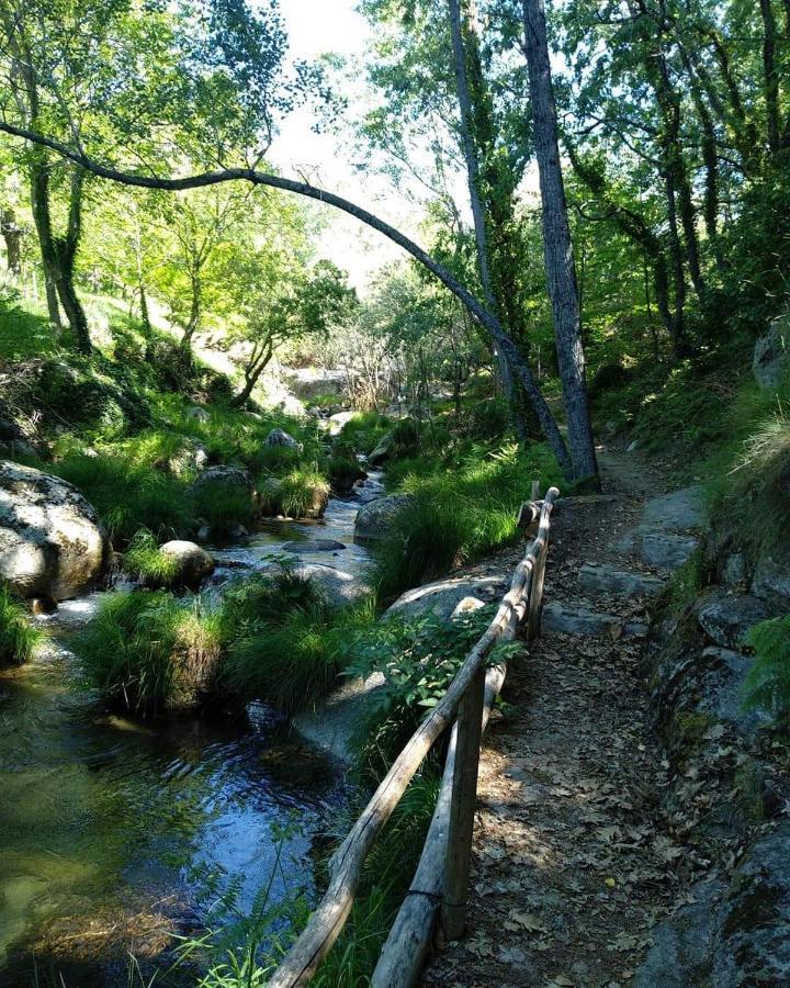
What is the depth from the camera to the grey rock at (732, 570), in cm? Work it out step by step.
Edges: (734, 552), (734, 587)
Physical size across the view ~ 25.0 cm
Size in the image = 587 - 552 = 35 px
Focal length ~ 690 px
Depth = focal length * physical size / size in the image = 690 * 25.0 / 35 = 492.9 cm
